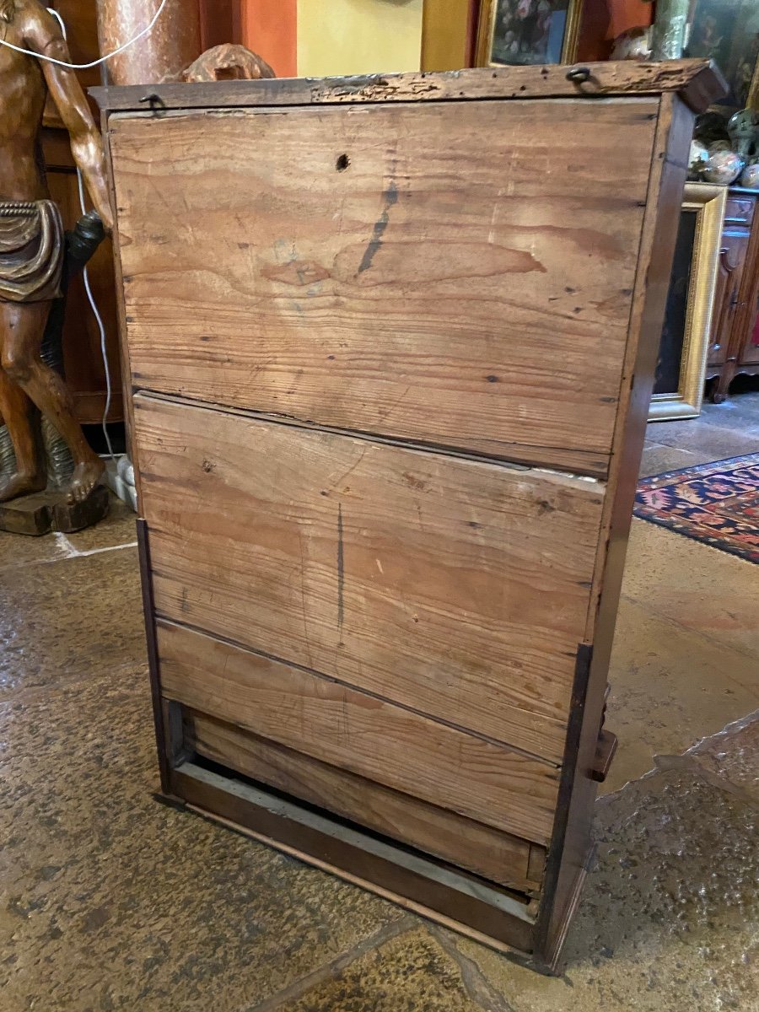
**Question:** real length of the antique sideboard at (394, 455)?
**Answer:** around 0.91m

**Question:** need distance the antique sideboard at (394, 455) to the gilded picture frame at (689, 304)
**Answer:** My estimate is 3.05m.

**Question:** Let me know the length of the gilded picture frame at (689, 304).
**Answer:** About 0.90m.

